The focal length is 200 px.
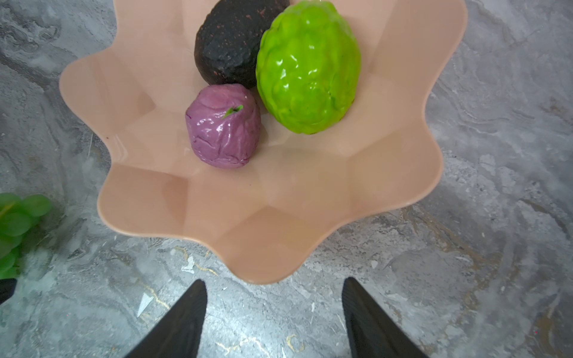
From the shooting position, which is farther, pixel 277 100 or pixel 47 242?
pixel 47 242

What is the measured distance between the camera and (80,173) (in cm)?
20.1

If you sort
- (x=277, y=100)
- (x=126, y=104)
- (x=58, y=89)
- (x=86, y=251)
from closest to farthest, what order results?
(x=277, y=100), (x=126, y=104), (x=86, y=251), (x=58, y=89)

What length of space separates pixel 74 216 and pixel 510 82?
1.355ft

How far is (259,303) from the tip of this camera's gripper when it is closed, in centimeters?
8.6

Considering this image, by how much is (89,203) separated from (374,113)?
26.5cm

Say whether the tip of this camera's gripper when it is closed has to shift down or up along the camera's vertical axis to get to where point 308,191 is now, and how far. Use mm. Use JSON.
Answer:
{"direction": "up", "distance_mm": 39}

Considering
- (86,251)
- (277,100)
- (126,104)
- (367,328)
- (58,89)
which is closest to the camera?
(367,328)

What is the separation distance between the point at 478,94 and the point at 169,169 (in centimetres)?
26.7

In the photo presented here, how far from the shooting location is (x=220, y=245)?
0.399 ft

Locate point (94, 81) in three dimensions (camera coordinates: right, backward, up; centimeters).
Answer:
(-12.9, -14.5, 6.4)

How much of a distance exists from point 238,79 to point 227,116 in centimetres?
4.5

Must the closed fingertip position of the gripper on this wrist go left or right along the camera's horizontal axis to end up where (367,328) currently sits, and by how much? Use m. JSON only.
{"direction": "right", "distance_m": 0.036}

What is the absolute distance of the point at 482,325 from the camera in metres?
0.147

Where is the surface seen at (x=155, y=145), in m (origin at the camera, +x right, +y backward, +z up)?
(-0.092, -0.158, 0.022)

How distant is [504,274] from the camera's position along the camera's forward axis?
0.150 meters

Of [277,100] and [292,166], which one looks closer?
[277,100]

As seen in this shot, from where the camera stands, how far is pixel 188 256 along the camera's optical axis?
0.177 metres

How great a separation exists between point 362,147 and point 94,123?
0.621 ft

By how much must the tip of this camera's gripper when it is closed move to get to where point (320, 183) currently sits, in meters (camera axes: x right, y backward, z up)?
(0.035, -0.049, 0.045)

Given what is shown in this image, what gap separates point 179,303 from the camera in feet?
0.253

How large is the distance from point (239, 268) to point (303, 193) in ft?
0.213

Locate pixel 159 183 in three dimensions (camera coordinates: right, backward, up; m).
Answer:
(-0.082, -0.145, -0.005)

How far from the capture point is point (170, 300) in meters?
0.172

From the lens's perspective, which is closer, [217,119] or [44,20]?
[217,119]

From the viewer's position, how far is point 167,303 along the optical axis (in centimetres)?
17.2

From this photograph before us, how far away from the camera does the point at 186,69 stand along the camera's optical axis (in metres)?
0.183
